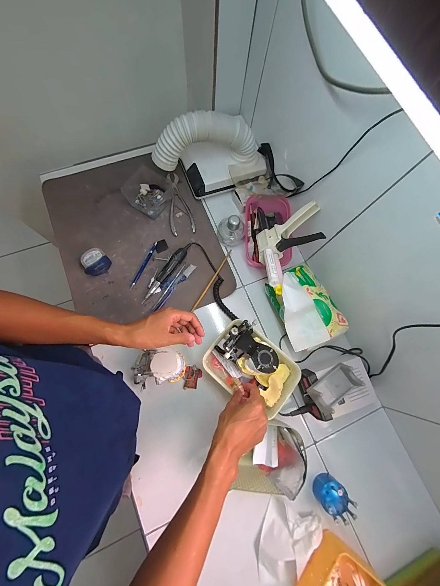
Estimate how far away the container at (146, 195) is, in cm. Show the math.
Edges: (126, 181), (166, 207)
Physical size: about 12.8 cm
Apparent size = sqrt((166 - 126)^2 + (207 - 181)^2) = 48 px
Focal length: about 230 px
Depth = focal length * physical size / apparent size = 230 * 12.8 / 48 = 61.3 cm
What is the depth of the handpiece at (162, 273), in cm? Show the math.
Edges: (187, 247), (141, 303)
Physical size: about 18.2 cm
Apparent size = sqrt((187 - 141)^2 + (303 - 247)^2) = 72 px
Depth = focal length * physical size / apparent size = 230 * 18.2 / 72 = 58.1 cm
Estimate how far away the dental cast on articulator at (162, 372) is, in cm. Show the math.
Edges: (133, 374), (183, 359)
Physical size: about 11.5 cm
Apparent size = sqrt((183 - 133)^2 + (374 - 359)^2) = 52 px
Depth = focal length * physical size / apparent size = 230 * 11.5 / 52 = 50.9 cm
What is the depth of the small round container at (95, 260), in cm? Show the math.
Edges: (84, 272), (110, 259)
Physical size: about 7.2 cm
Apparent size = sqrt((110 - 84)^2 + (272 - 259)^2) = 29 px
Depth = focal length * physical size / apparent size = 230 * 7.2 / 29 = 57.1 cm
